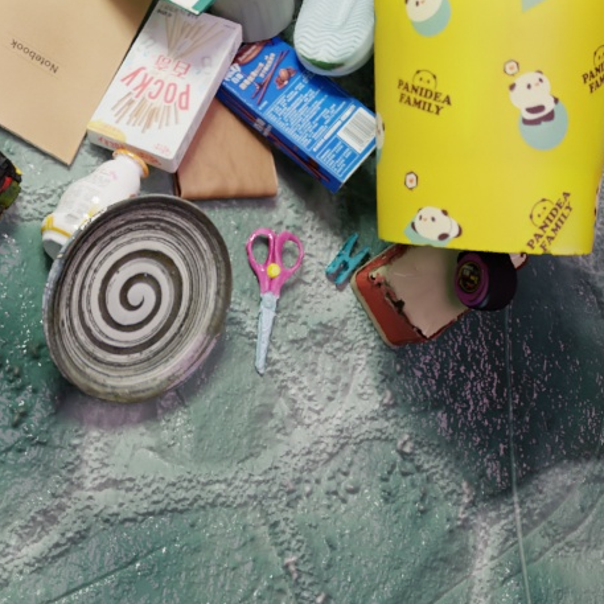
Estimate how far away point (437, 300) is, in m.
1.13
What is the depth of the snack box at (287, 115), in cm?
113.8
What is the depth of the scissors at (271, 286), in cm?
111.1
